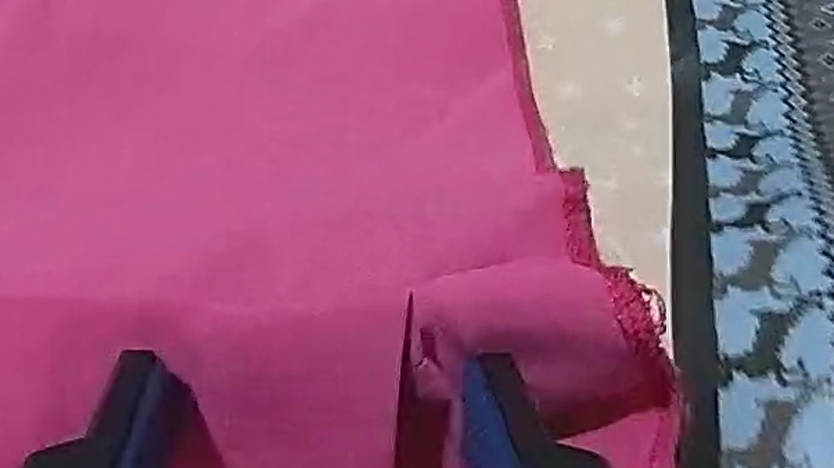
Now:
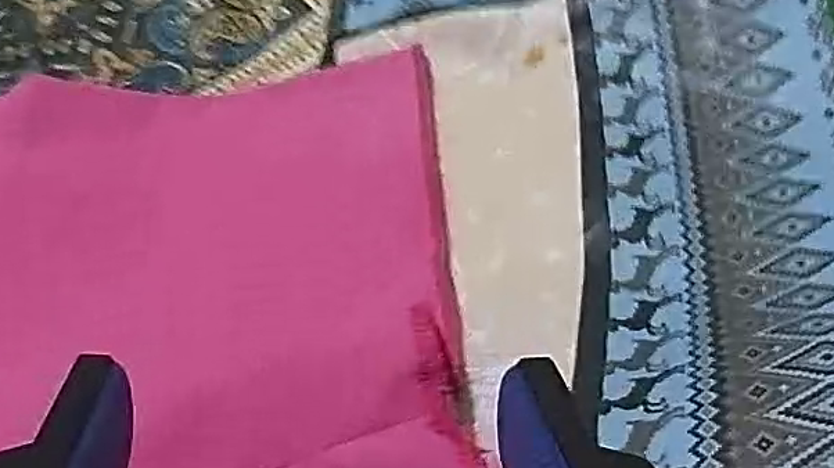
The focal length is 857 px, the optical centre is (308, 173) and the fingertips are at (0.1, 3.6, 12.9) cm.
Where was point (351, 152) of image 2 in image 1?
out of view
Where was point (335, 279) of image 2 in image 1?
[395, 94]
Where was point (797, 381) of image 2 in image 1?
out of view
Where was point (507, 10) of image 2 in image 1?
out of view
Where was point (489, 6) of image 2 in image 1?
out of view
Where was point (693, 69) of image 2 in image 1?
out of view
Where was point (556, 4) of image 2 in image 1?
out of view
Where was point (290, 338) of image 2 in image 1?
[342, 151]
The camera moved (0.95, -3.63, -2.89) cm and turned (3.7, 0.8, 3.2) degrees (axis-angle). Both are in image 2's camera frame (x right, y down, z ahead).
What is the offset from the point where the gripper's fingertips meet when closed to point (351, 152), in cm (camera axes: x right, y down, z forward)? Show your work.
Same point in image 1: out of view, so can't triangulate
Depth by eye ≈ 27.2 cm
Right of the camera = (x - centre x) × depth / focal length = (351 - 308) × 27.2 / 857 = 1.4 cm
Down from the camera = (y - centre y) × depth / focal length = (152 - 173) × 27.2 / 857 = -0.7 cm
From the fingertips = (right, down, depth) - fingertips = (1.4, -0.7, 27.2) - (0.1, 3.6, 12.9) = (1.3, -4.3, 14.3) cm
Between the fingers? no
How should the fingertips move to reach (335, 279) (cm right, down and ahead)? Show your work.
Same point in image 1: (395, 94)
Lens distortion: small
With the camera's turn undone = (395, 94) rotated by (-3.7, -0.8, -3.2) degrees = (380, 145)
Shift in y = 145 - 279 = -134 px
Pixels from centre = 145 - 173 = -28 px
Depth = (focal length × move down - pixels from centre × move ahead) / shift = (857 × (-3.63) - (-28) × (-2.89)) / (-134) = (-3110.91 - 80.92) / (-134) = -3191.83 / (-134) = 23.8 cm
Right of the camera = (x - centre x) × depth / focal length = (335 - 308) × 23.8 / 857 = 0.7 cm
Down from the camera = (y - centre y) × depth / focal length = (279 - 173) × 23.8 / 857 = 2.9 cm
From the fingertips = (right, down, depth) - fingertips = (0.7, 2.9, 23.8) - (0.1, 3.6, 12.9) = (0.6, -0.7, 10.9) cm
Between the fingers? no
